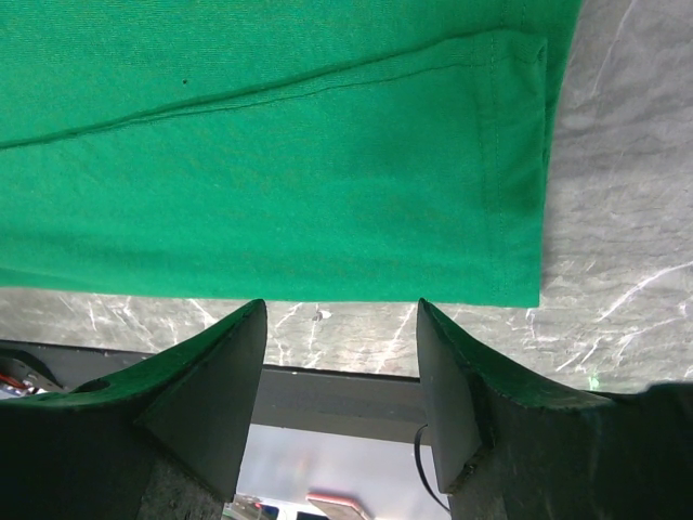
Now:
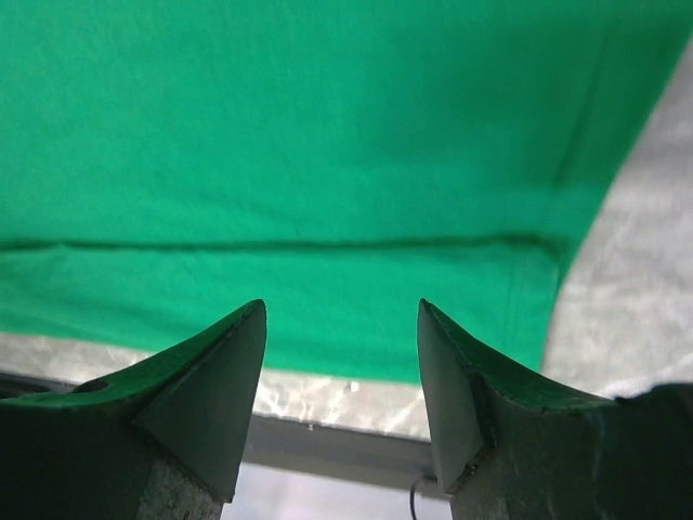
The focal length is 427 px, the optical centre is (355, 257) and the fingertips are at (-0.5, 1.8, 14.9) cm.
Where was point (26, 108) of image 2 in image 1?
out of view
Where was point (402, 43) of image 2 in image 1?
out of view
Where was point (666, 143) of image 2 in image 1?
out of view
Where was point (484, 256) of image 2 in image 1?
[434, 74]
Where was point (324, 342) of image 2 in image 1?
[270, 252]
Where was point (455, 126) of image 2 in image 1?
out of view
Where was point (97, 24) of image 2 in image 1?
out of view
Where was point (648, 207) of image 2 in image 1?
out of view
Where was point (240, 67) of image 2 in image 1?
out of view
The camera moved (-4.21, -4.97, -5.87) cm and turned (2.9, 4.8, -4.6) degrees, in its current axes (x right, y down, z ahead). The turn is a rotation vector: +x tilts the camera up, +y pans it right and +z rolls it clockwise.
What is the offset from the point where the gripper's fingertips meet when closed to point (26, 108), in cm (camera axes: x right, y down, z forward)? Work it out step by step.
Same point in image 1: out of view, so can't triangulate
Estimated depth ≈ 19.2 cm
Right of the camera ≈ -15.0 cm
Down from the camera ≈ -6.8 cm
From the fingertips = (right, down, depth) - fingertips = (-15.0, -6.8, 19.2) - (-0.5, 1.8, 14.9) = (-14.5, -8.6, 4.3) cm
Would the fingertips close on that exact spot? no
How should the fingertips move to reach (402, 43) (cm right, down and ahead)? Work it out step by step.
Same point in image 1: out of view, so can't triangulate
Estimated depth ≈ 14.4 cm
Right of the camera = (x - centre x) × depth / focal length = (402 - 355) × 14.4 / 427 = 1.6 cm
Down from the camera = (y - centre y) × depth / focal length = (43 - 257) × 14.4 / 427 = -7.2 cm
From the fingertips = (right, down, depth) - fingertips = (1.6, -7.2, 14.4) - (-0.5, 1.8, 14.9) = (2.1, -9.0, -0.5) cm
Would the fingertips close on that exact spot? no
